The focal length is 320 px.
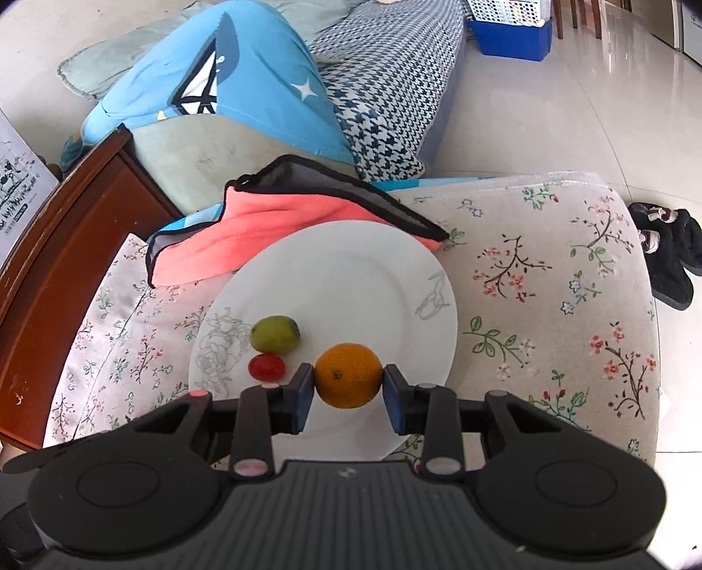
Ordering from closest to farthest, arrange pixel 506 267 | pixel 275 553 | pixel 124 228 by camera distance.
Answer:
1. pixel 275 553
2. pixel 506 267
3. pixel 124 228

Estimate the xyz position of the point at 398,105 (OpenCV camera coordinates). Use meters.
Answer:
(0.088, -0.318, 0.476)

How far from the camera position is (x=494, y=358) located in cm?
17.8

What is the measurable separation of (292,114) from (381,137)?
14.6 cm

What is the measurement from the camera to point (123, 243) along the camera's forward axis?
398mm

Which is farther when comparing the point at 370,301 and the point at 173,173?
the point at 173,173

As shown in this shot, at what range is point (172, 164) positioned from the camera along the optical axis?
0.393 metres

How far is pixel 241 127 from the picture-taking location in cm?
30.5

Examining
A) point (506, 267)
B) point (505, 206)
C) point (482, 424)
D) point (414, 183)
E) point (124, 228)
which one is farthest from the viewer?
point (124, 228)

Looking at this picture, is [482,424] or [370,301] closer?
[482,424]

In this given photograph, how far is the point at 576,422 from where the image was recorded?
137 millimetres

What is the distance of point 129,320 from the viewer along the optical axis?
0.354 m

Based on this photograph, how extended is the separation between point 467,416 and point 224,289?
0.243 meters

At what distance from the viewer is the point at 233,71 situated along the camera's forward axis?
0.246 m

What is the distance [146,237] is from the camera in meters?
0.432

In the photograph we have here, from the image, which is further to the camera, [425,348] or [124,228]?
[124,228]

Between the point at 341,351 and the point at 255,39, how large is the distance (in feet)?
0.923

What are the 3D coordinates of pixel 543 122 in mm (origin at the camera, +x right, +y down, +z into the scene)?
(606, -529, 765)

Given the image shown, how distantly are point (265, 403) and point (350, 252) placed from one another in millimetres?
184

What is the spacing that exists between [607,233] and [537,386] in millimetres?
133

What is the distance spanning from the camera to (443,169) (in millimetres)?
784

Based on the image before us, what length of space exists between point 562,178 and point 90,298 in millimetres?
567

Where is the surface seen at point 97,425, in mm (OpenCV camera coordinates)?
(-280, 147, 268)
